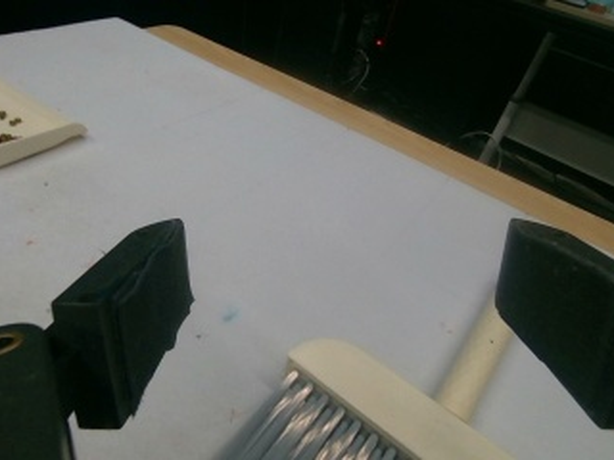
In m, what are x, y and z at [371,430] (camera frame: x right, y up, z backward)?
(0.030, -0.094, -0.194)

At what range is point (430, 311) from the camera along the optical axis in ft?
0.919

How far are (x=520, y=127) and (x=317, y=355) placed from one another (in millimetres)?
1611

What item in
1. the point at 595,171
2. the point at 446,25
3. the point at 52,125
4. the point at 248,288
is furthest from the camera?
the point at 446,25

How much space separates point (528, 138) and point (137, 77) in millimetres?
1502

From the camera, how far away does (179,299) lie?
93 mm

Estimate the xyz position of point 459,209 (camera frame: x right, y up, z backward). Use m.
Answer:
(0.138, 0.018, -0.376)

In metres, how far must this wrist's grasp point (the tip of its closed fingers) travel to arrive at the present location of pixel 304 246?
0.195

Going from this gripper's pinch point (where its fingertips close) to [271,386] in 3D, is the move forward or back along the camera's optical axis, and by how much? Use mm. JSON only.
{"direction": "forward", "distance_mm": 110}

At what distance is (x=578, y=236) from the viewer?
1.342 ft

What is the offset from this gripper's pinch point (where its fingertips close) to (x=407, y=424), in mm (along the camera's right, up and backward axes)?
(37, -84, -81)

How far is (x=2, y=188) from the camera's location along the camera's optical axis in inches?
11.74

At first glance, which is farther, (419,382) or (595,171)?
(595,171)

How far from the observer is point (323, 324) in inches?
10.13

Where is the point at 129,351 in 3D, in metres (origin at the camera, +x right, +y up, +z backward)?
(-0.030, -0.020, -0.070)

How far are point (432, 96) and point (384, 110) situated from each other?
29.2 centimetres

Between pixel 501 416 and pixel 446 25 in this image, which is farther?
pixel 446 25

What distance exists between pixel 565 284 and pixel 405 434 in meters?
0.140

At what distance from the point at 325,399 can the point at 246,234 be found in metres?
0.140

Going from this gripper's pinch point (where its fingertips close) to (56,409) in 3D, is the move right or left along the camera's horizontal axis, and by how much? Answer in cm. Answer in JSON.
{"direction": "left", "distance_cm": 4.0}

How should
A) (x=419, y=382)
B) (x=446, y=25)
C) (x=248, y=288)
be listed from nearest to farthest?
(x=419, y=382) → (x=248, y=288) → (x=446, y=25)

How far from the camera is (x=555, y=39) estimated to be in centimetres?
133.8

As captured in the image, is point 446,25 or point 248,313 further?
point 446,25

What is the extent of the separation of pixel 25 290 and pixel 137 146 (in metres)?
0.167

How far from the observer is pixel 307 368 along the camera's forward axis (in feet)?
0.681

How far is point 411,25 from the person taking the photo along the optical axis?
1.817 m

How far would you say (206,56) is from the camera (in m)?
0.591
